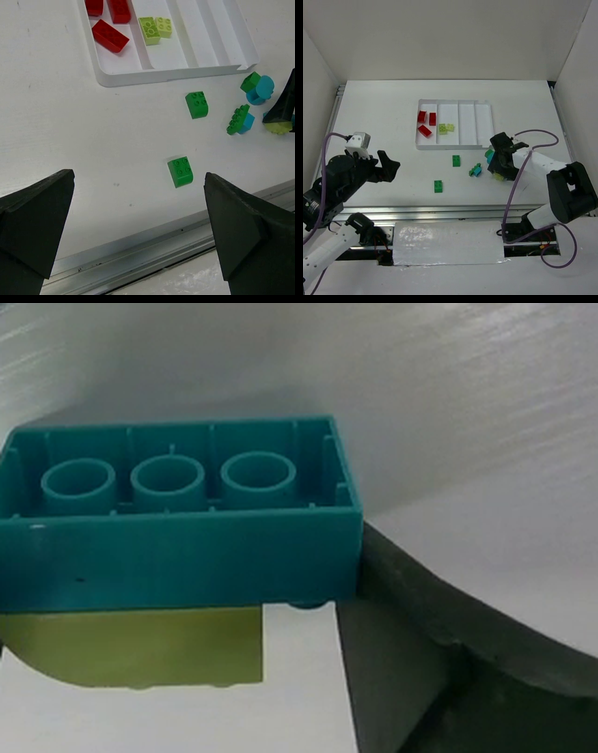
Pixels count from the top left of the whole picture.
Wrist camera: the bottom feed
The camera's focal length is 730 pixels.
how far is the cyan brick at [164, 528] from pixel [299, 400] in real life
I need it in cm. The Euclidean distance from pixel [299, 400] to the cyan brick at [164, 528] measures 4.1 cm.
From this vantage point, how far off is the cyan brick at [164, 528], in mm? The cyan brick at [164, 528] sits 115 mm from the camera.
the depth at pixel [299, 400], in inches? The camera is separated from pixel [299, 400] by 5.5 in.
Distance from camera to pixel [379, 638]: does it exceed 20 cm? No
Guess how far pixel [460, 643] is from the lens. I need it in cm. Pixel [460, 643] appears at a camera distance of 8.8 cm.
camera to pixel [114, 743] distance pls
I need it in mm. Pixel [114, 743] lies at roughly 195 mm from the camera.
